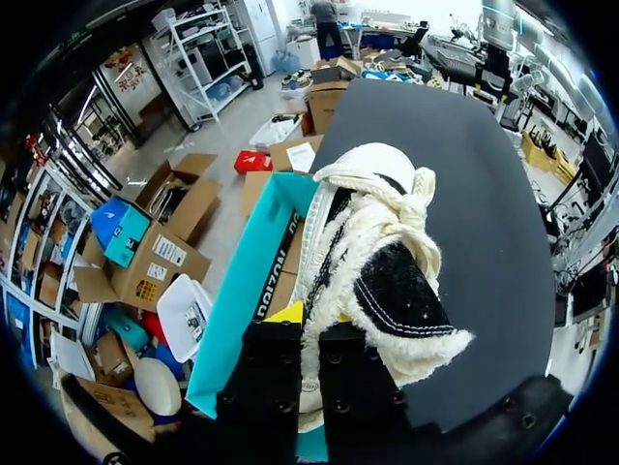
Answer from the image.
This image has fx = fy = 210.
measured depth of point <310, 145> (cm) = 90.4
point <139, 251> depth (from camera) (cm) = 76.5
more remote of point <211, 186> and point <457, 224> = point <211, 186>
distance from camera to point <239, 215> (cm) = 145.7
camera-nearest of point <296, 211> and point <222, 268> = point <296, 211>
